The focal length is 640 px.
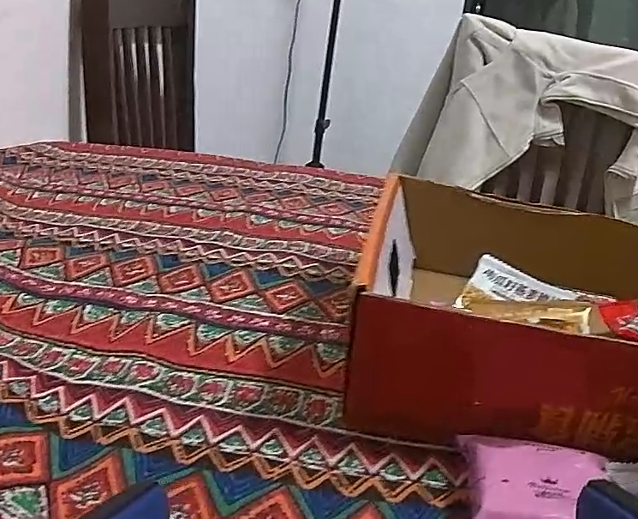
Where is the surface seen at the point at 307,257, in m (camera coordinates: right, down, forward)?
(-0.008, -0.001, 0.481)

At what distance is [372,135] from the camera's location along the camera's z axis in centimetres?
192.8

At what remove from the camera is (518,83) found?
1176 mm

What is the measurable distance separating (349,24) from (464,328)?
5.609 ft

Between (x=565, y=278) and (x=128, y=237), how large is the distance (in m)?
0.341

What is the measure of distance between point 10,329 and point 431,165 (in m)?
0.995

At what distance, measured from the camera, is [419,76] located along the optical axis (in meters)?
1.892

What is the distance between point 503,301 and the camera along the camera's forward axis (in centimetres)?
33.4

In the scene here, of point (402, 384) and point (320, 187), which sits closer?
point (402, 384)

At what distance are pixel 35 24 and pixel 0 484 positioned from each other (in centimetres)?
69.3

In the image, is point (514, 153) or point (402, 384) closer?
point (402, 384)

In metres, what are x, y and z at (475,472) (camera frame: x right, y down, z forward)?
(0.062, 0.084, 0.238)

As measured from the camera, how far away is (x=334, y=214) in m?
0.591

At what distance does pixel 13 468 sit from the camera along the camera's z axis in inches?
8.87

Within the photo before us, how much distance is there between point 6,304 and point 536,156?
109.9 centimetres

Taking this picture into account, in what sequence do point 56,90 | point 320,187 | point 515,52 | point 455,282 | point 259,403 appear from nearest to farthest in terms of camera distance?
point 259,403, point 455,282, point 320,187, point 56,90, point 515,52

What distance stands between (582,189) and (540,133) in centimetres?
15.1

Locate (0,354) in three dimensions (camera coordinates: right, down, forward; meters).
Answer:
(-0.168, 0.045, 0.304)

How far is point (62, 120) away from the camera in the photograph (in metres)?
0.850

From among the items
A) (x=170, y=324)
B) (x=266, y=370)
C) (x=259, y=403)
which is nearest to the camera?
(x=259, y=403)

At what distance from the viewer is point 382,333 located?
26.5cm

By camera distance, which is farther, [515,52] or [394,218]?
[515,52]

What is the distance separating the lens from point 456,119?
1.195 metres
